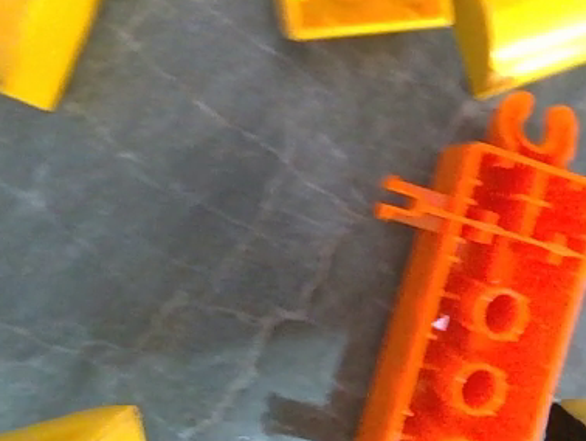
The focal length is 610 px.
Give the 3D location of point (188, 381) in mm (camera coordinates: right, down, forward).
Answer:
(-23, 36, 138)

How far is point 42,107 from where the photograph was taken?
0.126 metres

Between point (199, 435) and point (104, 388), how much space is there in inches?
0.92

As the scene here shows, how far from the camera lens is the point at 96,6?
13.0 cm

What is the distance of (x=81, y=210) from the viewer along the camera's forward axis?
0.134 metres

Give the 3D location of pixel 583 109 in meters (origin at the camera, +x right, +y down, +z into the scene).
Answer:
(0.071, -0.027, 0.144)

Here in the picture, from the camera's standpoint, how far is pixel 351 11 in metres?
0.116

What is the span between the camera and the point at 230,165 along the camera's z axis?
0.136 m

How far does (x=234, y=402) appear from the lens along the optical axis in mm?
140

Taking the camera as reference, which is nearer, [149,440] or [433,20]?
[433,20]

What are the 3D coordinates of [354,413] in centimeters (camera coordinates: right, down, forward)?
(1.4, 4.5, 14.3)

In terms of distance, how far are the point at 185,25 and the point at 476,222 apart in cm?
7.5

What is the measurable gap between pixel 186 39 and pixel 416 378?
8.9 centimetres

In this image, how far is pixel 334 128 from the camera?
0.453 feet

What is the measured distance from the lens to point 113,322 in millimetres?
136

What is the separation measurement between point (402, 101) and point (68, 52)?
7.2cm

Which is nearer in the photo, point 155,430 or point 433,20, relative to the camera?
point 433,20

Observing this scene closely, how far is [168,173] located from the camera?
13.5 cm
